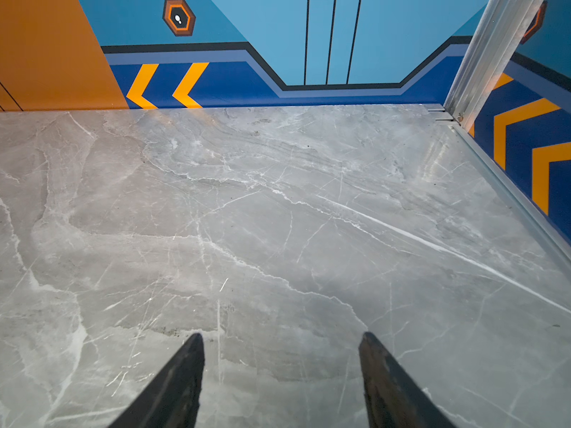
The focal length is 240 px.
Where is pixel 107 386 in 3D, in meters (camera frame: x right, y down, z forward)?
(-0.115, 0.103, 0.154)

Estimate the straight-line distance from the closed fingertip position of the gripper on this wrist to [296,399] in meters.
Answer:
0.080

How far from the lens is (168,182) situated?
28.1cm

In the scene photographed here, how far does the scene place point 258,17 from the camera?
347 millimetres

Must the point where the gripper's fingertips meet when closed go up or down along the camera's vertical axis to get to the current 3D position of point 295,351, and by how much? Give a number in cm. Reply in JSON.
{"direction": "down", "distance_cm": 3.9}

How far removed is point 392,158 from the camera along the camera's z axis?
0.305 m

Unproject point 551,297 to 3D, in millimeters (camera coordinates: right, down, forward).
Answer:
(205, 60, 190)

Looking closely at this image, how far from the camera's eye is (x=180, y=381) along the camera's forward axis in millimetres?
75

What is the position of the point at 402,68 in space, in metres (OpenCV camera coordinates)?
(0.196, -0.229, 0.402)

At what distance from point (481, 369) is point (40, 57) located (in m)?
0.663

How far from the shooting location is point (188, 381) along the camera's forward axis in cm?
8.1

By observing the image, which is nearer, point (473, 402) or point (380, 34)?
point (473, 402)

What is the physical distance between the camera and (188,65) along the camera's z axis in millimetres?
392

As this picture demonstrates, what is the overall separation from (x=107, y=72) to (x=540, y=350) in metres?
0.612

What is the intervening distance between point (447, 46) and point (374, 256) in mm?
376

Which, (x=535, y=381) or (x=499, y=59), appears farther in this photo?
(x=499, y=59)

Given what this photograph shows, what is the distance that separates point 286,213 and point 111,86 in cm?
40.9

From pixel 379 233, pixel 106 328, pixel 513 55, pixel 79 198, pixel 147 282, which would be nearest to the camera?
pixel 106 328

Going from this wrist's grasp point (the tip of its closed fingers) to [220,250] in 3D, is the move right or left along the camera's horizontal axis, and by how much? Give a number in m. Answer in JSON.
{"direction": "left", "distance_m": 0.059}

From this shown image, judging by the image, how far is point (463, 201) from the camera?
256mm

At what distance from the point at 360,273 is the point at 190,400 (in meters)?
0.155

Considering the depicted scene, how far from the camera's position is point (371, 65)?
39.9 centimetres

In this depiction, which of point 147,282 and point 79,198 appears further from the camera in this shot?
point 79,198

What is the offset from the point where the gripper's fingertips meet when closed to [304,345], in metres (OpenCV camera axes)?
(0.014, 0.037, 0.073)

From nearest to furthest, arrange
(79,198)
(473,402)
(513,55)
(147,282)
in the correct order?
(473,402), (147,282), (79,198), (513,55)

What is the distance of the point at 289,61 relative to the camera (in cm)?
39.1

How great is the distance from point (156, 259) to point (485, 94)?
0.515m
